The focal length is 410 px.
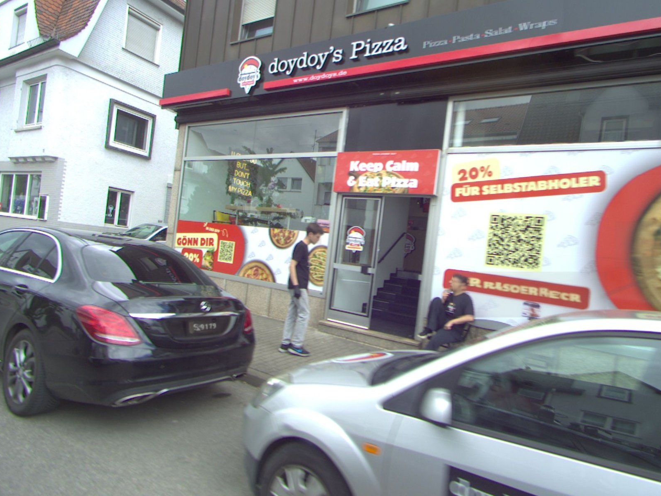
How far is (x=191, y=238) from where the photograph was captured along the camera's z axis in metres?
9.16

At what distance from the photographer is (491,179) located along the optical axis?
18.7 ft

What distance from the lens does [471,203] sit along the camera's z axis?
19.0 ft

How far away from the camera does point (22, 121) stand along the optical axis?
14.3 meters

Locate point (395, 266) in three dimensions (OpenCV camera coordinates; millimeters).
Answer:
(1465, 406, 9131)

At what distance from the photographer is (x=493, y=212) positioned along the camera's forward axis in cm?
566

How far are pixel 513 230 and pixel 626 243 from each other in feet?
4.22

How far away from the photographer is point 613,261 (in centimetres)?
482

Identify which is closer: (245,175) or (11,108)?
(245,175)

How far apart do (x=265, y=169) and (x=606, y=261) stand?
850cm

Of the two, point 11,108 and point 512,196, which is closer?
point 512,196

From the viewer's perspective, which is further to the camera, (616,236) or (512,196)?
(512,196)

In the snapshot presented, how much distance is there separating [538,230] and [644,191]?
121 centimetres

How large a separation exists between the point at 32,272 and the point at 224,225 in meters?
6.50

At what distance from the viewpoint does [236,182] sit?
10597 millimetres

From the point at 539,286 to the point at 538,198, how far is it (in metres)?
1.13

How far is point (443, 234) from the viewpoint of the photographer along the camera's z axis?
236 inches

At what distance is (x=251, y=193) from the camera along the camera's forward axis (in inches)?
433

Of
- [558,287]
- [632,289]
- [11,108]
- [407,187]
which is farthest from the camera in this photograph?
[11,108]

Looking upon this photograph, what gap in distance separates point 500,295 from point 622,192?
188 centimetres

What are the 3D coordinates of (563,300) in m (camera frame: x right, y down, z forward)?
(2.99, 0.65, 5.09)

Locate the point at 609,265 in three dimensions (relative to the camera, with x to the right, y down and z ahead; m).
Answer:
(3.40, 0.21, 4.84)

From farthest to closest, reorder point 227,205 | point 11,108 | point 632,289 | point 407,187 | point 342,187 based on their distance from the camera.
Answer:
point 11,108 → point 227,205 → point 342,187 → point 407,187 → point 632,289
